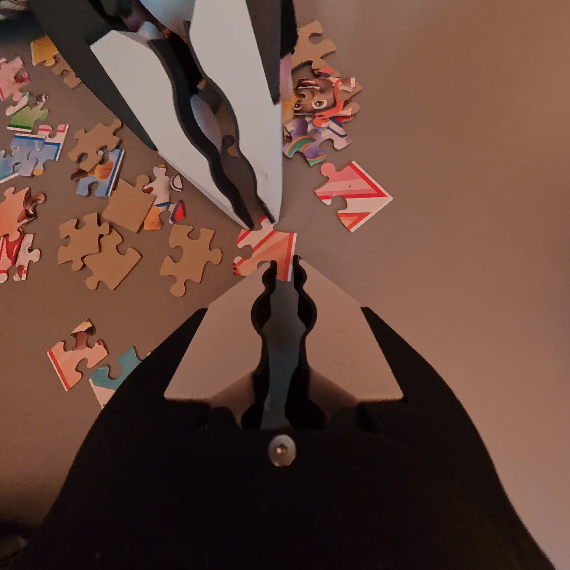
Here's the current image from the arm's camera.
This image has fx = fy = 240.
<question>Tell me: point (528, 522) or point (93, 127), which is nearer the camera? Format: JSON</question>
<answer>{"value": "point (528, 522)"}</answer>
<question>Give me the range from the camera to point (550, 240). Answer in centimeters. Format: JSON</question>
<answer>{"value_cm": 13.2}</answer>
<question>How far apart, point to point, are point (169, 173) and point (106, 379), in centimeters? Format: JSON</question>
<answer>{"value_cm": 15.6}</answer>
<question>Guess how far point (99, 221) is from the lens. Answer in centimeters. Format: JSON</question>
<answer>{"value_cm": 19.0}</answer>
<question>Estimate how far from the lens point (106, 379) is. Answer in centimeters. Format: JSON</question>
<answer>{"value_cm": 16.3}</answer>
